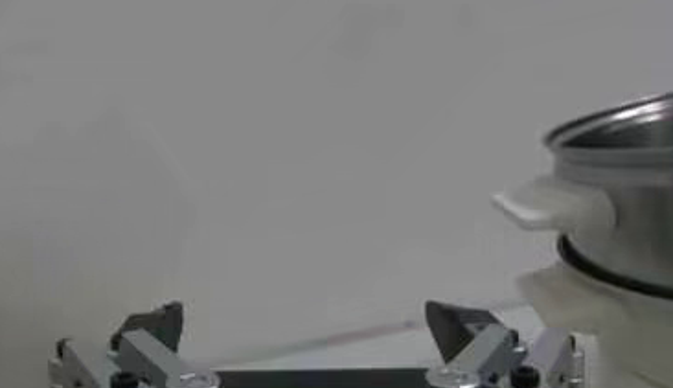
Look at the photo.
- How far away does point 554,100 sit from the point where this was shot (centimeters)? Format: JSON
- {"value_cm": 68.8}
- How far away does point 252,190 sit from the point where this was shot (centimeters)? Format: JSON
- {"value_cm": 69.1}
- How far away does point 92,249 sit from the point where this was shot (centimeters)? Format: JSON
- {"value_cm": 69.7}
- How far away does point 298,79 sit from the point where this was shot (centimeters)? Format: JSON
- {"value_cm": 67.4}
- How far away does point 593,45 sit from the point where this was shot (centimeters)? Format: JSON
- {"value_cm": 68.0}
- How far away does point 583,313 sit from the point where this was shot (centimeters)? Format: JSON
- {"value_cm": 35.5}
